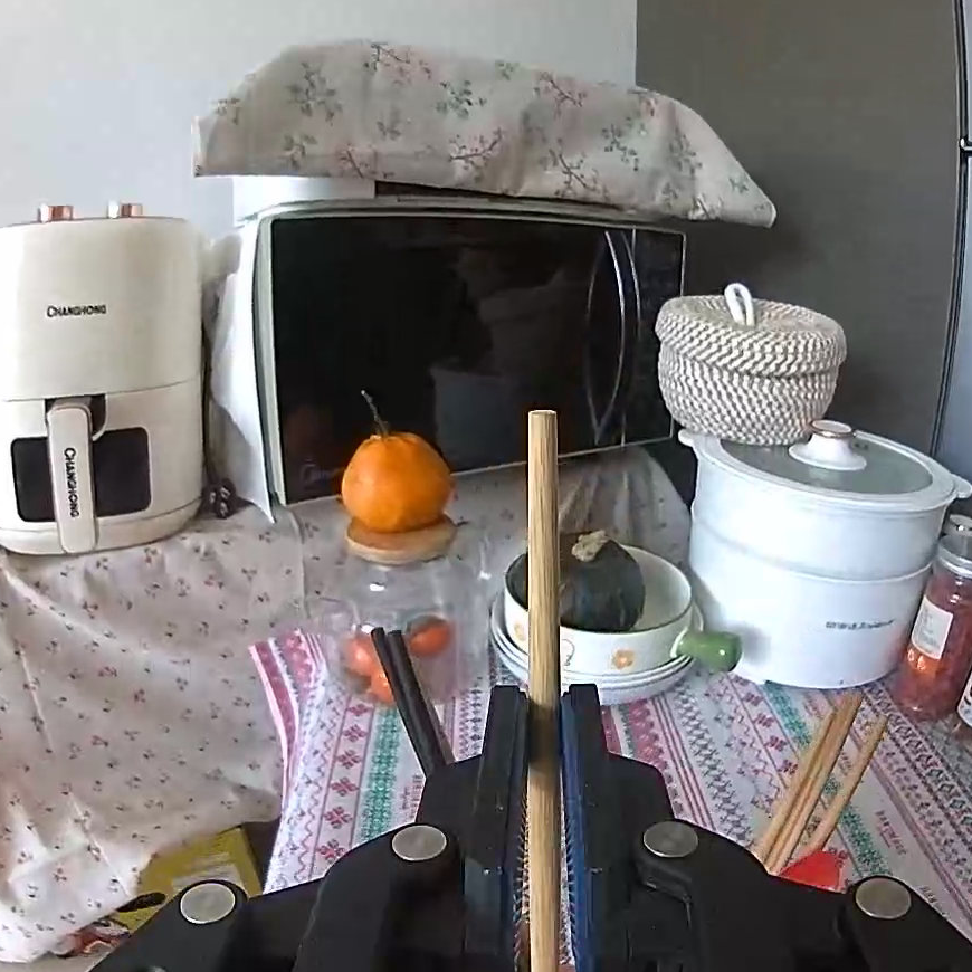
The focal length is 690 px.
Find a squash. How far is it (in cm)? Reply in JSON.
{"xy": [396, 479], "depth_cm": 47.7}
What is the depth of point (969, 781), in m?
0.424
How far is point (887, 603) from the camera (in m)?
0.493
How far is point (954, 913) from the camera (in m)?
0.316
